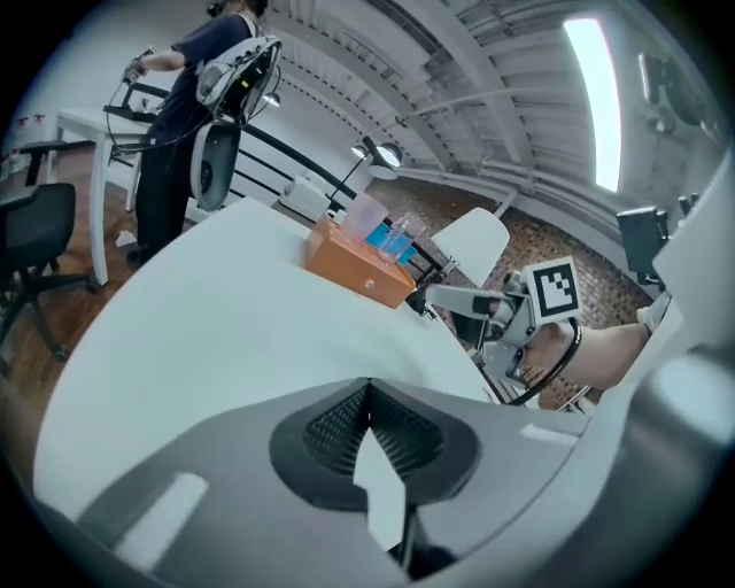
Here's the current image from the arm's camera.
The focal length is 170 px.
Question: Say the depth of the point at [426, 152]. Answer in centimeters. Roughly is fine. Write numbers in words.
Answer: Three hundred forty centimetres.

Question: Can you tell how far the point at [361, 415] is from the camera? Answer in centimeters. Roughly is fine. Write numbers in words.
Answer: Nine centimetres.

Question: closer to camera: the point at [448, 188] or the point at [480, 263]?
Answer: The point at [480, 263].

